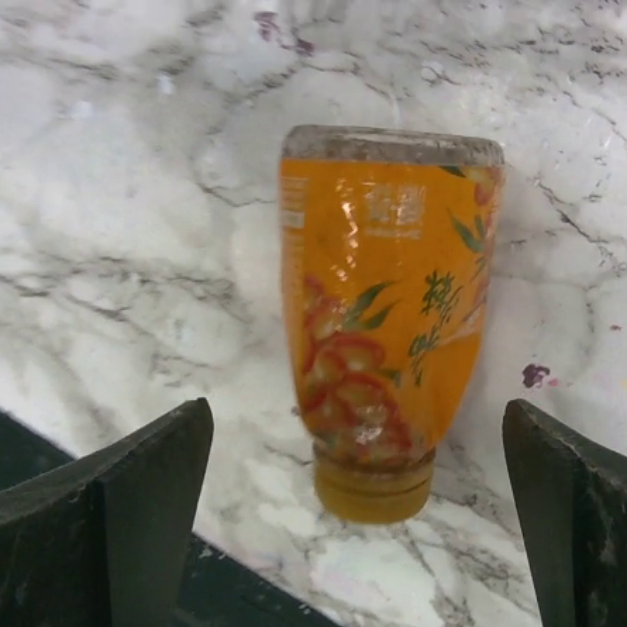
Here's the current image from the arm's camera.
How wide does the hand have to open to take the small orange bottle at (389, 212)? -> around 0.056 m
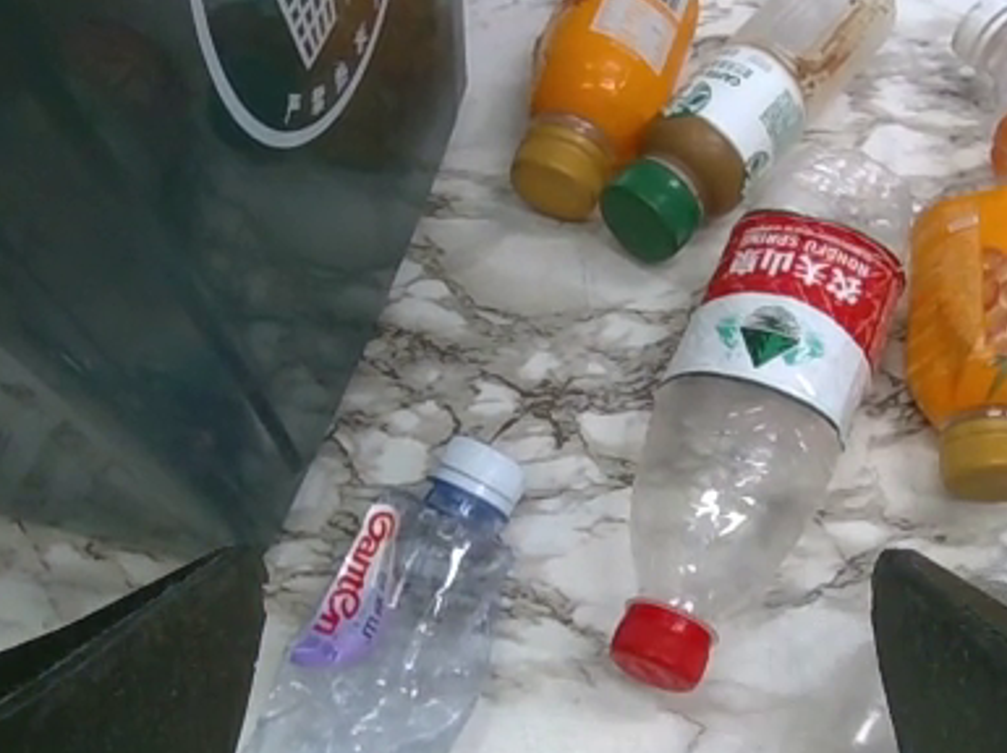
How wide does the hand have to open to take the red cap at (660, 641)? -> around 0.029 m
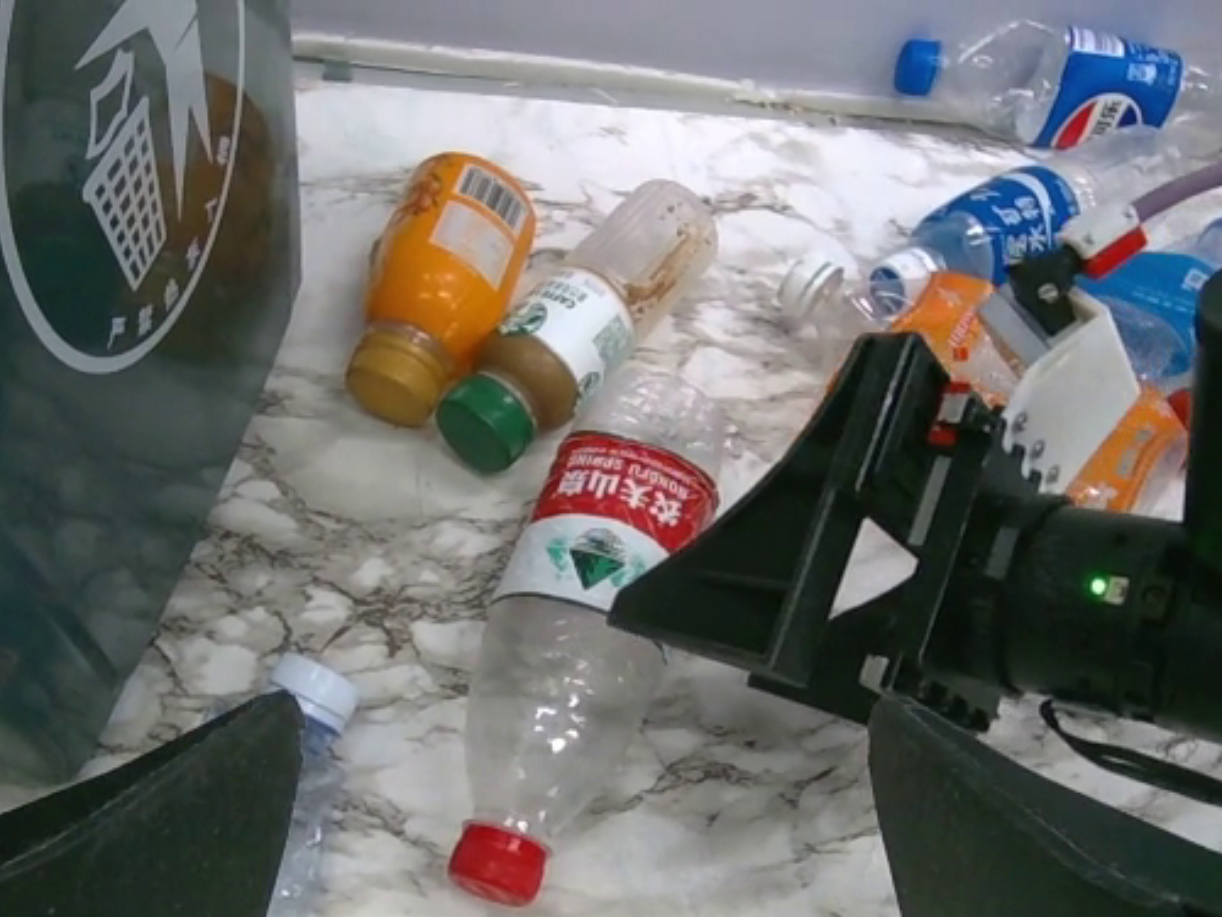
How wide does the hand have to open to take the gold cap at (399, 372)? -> around 0.040 m
